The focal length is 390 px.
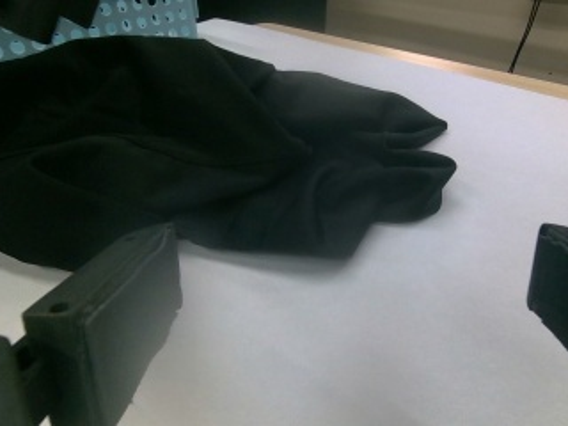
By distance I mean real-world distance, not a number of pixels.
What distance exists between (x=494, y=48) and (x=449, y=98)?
120.2 cm

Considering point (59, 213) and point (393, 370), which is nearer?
point (393, 370)

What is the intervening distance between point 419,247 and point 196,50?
6.68 inches

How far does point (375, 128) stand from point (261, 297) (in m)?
0.155

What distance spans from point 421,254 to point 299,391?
0.091 metres

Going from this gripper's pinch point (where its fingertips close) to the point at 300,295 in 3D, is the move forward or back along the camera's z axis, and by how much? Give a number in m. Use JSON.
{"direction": "forward", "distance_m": 0.064}

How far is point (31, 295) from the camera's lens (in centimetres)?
18.8

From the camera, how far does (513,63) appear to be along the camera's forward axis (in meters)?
1.258

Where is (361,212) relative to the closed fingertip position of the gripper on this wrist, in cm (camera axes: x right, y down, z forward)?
(2.3, -0.9, 9.7)

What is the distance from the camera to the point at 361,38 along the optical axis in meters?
1.559

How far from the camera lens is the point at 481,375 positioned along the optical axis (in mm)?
139

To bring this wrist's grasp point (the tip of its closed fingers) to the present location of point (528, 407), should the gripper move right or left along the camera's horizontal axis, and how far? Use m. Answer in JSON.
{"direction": "right", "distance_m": 0.067}

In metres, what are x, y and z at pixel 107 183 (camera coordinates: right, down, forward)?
(-0.090, -0.015, 0.207)

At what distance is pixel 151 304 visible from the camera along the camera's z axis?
79 millimetres

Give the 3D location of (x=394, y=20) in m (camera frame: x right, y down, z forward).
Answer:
(0.426, -0.738, 1.437)

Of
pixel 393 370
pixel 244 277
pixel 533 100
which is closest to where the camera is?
pixel 393 370

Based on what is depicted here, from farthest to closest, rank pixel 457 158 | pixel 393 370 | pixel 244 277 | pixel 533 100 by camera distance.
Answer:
1. pixel 533 100
2. pixel 457 158
3. pixel 244 277
4. pixel 393 370

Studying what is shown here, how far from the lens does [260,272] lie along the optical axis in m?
0.188

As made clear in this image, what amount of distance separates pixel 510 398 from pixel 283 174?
15.6 centimetres

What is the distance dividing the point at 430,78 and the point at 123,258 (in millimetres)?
372

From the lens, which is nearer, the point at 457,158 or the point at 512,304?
the point at 512,304

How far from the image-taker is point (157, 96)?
0.741 ft

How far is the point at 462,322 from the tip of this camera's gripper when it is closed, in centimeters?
8.2

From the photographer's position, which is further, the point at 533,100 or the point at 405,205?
the point at 533,100

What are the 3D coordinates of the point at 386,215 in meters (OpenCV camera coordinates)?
(0.058, 0.001, 0.214)

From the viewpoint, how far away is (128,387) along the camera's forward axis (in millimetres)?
71

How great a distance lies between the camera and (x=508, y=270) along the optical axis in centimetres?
17.6
